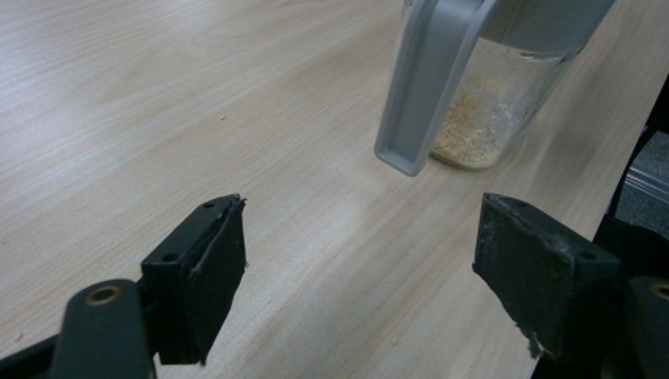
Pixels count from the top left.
Estimate how far from the lens the jar @ column 491, row 119 is.
About 14.9 centimeters.
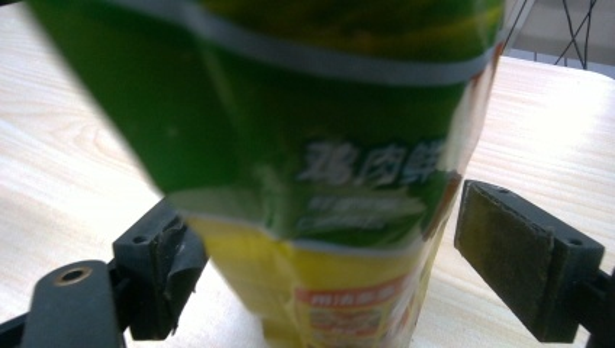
Estimate how far from the lens pixel column 55, row 92 is.
About 29.3 centimeters.
